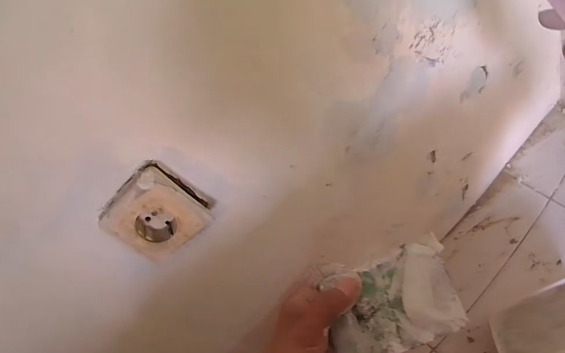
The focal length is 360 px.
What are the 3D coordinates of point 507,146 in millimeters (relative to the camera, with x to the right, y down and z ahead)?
(474, -53, 649)

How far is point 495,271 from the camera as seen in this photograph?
62.1 cm

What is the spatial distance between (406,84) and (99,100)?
0.318m

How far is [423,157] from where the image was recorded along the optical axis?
0.486 m

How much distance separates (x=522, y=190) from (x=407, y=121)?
1.453ft

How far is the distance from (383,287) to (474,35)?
0.336 m

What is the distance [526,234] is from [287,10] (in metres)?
0.658

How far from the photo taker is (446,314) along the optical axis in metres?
0.216

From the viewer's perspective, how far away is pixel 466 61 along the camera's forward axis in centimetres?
40.3

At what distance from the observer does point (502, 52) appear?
1.424 feet

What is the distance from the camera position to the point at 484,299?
0.599 m

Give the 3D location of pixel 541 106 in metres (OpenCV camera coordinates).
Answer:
(0.571, -0.144, 0.634)

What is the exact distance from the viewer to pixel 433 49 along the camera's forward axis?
1.200 ft

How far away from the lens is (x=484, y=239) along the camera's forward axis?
0.664 metres

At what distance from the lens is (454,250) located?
70.5cm

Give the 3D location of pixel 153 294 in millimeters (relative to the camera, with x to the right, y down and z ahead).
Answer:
(-143, 128, 353)
